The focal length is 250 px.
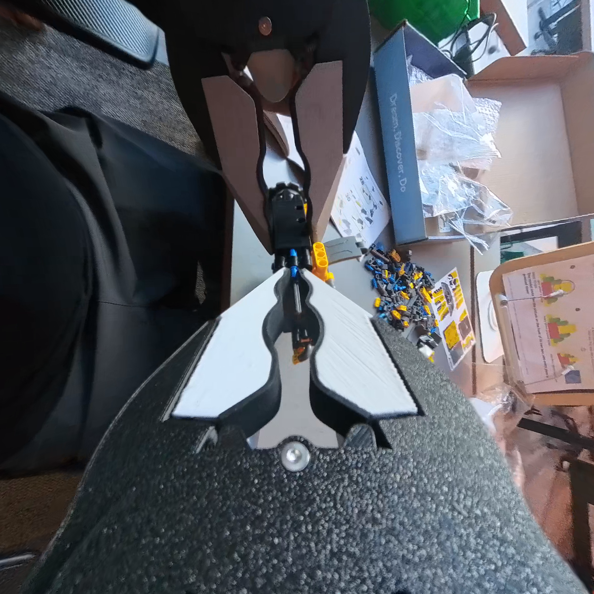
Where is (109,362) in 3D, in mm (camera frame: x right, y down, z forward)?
(-217, 76, 288)

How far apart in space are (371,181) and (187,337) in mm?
388

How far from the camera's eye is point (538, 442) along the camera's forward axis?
2.61 metres

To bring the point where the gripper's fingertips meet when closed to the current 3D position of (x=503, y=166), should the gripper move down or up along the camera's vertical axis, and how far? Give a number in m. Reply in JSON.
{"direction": "up", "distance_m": 0.257}

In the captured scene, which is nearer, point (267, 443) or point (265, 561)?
point (265, 561)

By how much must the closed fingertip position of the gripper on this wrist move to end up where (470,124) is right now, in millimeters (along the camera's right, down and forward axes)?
(290, -273, 262)

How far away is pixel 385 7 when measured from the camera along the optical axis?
41.8 cm

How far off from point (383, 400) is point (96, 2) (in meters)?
0.42

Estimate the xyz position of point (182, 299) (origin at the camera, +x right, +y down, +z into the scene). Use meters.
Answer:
(-0.197, 0.005, 0.427)

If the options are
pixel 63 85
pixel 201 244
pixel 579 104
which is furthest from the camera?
pixel 63 85

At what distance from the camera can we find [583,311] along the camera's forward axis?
0.47m

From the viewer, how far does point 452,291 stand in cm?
54.6

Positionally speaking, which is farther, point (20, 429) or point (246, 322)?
point (20, 429)

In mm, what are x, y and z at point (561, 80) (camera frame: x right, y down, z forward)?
(563, -461, 530)

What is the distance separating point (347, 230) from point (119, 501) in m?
0.38

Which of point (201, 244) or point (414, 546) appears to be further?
point (201, 244)

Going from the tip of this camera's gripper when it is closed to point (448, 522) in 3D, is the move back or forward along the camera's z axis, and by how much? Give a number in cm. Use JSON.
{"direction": "back", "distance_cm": 11.0}

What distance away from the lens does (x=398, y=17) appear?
1.417 ft

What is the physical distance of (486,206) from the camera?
46.0cm

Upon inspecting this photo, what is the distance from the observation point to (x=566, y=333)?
0.49 metres

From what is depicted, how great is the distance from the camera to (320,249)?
6.43 inches

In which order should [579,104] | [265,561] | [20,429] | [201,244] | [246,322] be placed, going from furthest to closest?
[579,104] → [201,244] → [20,429] → [246,322] → [265,561]

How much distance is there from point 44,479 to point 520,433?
342.5 centimetres

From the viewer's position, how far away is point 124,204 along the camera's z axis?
30.1cm

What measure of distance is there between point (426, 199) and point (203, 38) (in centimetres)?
43.9

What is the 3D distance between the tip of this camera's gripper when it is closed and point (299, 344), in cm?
4.5

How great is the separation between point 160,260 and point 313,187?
286 mm
